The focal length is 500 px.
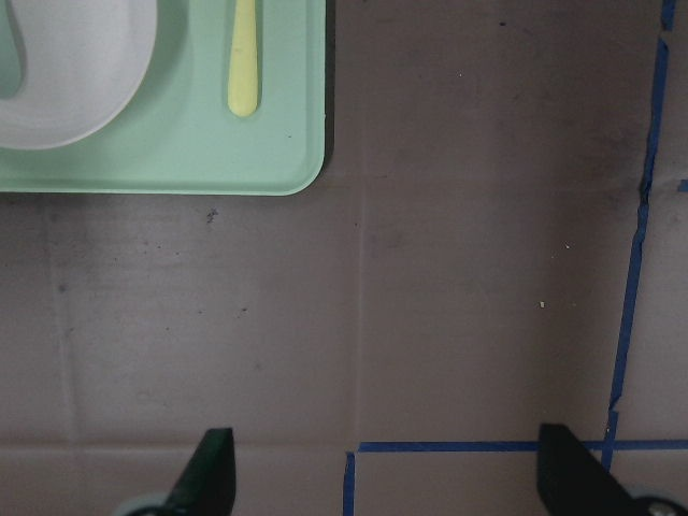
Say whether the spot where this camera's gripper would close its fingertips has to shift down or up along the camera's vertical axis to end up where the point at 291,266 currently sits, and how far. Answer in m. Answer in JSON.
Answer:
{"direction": "up", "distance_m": 0.052}

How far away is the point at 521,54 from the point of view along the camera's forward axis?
0.386 m

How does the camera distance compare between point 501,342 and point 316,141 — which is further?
point 501,342

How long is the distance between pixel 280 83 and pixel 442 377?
0.283 meters

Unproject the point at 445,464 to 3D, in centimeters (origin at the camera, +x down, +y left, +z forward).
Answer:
(19.0, -9.3, 46.2)

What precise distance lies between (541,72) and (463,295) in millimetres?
188

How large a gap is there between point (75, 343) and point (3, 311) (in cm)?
6.3

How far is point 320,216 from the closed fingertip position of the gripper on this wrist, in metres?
0.265

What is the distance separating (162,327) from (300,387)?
12.8cm

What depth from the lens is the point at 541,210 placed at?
0.414 metres

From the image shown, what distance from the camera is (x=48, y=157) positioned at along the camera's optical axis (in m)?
0.387

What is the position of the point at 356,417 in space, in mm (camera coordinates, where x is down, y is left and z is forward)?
(142, -10, 447)

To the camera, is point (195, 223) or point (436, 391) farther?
point (436, 391)

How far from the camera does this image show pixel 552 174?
1.337 ft

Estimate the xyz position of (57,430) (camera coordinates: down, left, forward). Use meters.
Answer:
(0.150, 0.253, 0.437)

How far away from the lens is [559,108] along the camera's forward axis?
1.299 feet

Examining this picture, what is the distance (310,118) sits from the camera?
39.0 cm

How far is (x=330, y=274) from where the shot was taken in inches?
16.45

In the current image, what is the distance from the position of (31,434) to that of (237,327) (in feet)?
0.684

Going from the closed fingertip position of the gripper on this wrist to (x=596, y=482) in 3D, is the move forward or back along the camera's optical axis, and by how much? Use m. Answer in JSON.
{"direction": "back", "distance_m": 0.047}

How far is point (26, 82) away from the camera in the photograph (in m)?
0.374

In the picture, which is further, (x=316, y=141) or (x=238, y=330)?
(x=238, y=330)

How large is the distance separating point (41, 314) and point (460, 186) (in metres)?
0.363

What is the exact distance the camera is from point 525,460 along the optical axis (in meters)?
0.464

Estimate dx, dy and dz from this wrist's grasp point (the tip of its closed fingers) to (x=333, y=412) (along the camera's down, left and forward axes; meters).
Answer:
(0.079, 0.022, 0.285)
